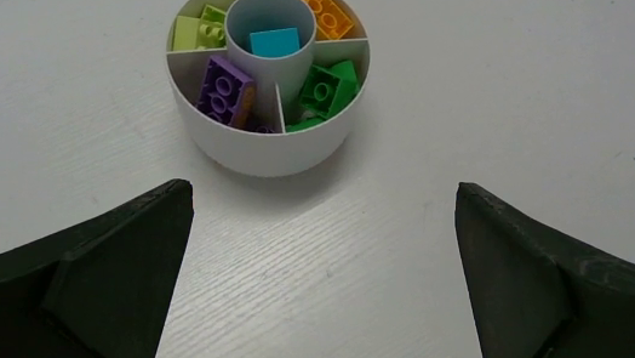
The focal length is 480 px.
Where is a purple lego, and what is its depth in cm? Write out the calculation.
Position in the image: (228, 92)
Edge pixels: (203, 85), (253, 98)
Span in pixels = √((253 - 203)² + (98 - 85)²) = 52 px
True span ≈ 3.7 cm
Depth = focal length · true span / span in pixels = 480 · 3.7 / 52 = 34.2 cm
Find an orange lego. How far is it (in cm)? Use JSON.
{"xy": [336, 23], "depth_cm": 37.2}
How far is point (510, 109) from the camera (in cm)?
46.2
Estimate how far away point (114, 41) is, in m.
0.441
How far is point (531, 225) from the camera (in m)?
0.105
